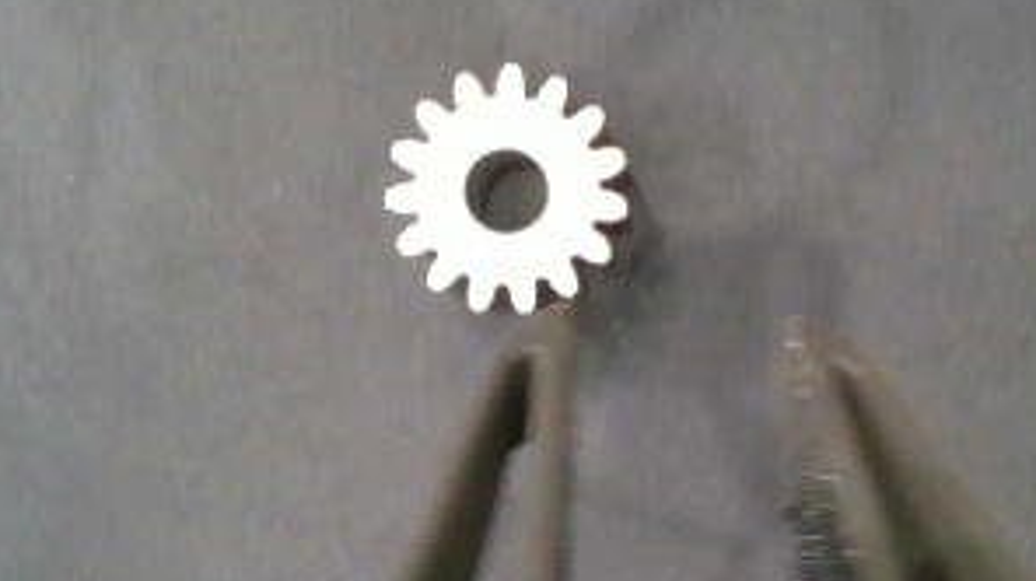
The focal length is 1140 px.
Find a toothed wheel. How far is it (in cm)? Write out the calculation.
Position in the image: (502, 134)
Opposite edges: (432, 264), (590, 105)
Size in the image = √((590 − 432)² + (264 − 105)²) = 224 px
Real size ≈ 4.1 cm
Distance = focal length × real size / size in the image = 1140 × 4.1 / 224 = 20.9 cm
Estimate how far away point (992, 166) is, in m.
0.220
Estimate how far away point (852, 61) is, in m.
0.219
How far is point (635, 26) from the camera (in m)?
0.221
